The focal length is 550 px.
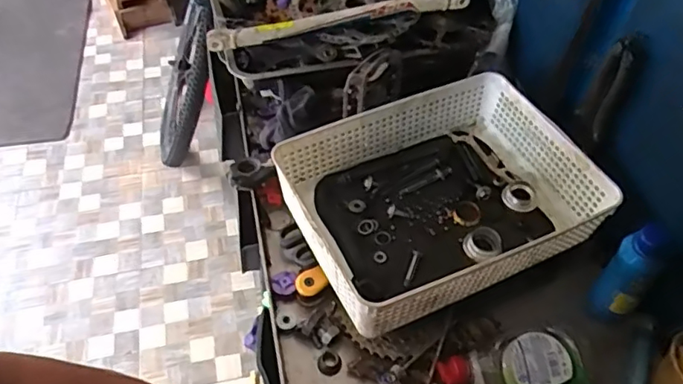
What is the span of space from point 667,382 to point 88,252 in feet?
5.17

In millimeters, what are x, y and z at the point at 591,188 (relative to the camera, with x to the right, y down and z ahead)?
(291, -4, 645)

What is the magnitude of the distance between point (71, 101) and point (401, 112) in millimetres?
1812

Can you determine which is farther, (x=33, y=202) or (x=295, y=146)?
(x=33, y=202)

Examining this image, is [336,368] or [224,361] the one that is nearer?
[336,368]

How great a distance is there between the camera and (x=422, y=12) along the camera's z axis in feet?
2.66

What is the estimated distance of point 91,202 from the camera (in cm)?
180.6

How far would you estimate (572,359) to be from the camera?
580 millimetres

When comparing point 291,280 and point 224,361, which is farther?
point 224,361

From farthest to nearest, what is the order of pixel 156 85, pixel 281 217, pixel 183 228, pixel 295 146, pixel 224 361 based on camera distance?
pixel 156 85 → pixel 183 228 → pixel 224 361 → pixel 281 217 → pixel 295 146

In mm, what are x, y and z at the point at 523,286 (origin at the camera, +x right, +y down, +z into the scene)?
(218, 114, 665)

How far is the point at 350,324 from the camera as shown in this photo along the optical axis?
0.62 metres

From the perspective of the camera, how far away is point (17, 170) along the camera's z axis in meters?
1.87

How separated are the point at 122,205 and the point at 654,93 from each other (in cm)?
160.6

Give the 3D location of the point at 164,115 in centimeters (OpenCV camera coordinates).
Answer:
(-64.7, -27.8, 202.1)

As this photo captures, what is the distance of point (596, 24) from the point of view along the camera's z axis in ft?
2.11

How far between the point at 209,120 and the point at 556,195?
1.41 metres

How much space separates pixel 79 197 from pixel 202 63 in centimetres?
64.8

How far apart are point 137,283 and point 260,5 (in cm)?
101.8

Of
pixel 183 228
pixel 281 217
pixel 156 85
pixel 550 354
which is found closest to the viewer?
pixel 550 354

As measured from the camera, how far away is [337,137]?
2.253ft

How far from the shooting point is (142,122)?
6.733ft

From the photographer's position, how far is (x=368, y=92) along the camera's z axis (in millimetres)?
704
